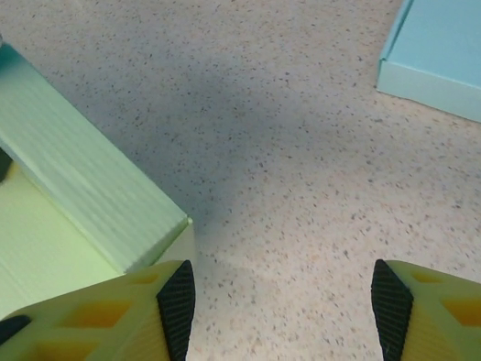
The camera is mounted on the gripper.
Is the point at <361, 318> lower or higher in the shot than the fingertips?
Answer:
lower
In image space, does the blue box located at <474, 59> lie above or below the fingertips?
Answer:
above
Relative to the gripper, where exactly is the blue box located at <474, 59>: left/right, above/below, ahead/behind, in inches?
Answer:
right 6.6; up 0.1; forward 9.5
